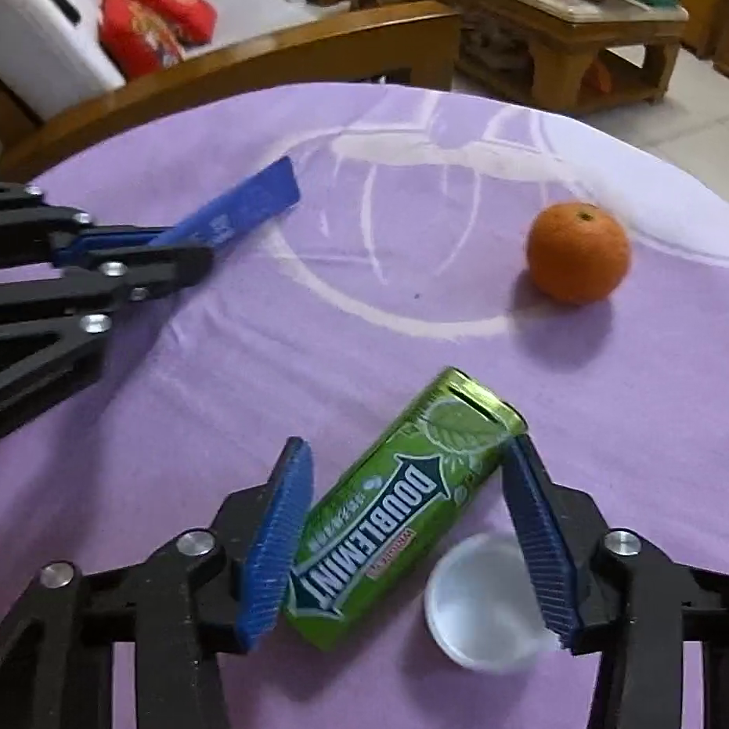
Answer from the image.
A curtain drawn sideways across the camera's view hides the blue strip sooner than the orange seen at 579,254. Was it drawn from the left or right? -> Left.
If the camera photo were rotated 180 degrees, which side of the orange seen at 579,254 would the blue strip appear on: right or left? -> Right.
